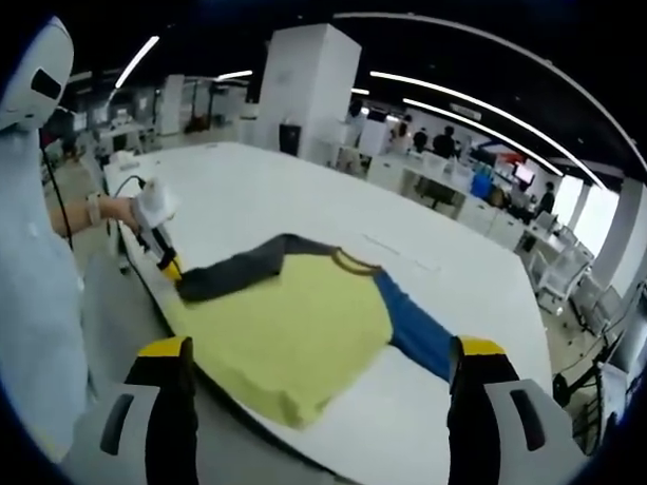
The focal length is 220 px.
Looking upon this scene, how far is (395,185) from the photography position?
2.41 metres

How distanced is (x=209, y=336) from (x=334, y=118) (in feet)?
11.19

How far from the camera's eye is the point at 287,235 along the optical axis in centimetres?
59.5

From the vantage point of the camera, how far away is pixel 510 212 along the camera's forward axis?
1828 millimetres

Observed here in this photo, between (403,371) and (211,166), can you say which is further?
(211,166)

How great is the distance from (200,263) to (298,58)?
321.9 cm

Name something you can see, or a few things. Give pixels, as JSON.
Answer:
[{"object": "person", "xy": [23, 305]}]

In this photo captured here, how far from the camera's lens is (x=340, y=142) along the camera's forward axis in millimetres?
2652

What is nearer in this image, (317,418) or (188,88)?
(317,418)

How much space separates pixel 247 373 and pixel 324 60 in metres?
3.31

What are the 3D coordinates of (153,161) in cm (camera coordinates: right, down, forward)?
(-107.9, -51.5, 105.1)

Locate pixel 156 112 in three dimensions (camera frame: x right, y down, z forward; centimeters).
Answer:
(-436.1, -342.8, 388.1)

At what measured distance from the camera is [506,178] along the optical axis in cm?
411.8

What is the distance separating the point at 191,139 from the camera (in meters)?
5.04

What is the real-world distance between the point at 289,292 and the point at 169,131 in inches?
257.31

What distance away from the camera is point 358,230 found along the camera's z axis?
72.5 centimetres

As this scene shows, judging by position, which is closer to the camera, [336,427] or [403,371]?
[336,427]

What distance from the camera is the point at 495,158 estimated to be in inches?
165.22
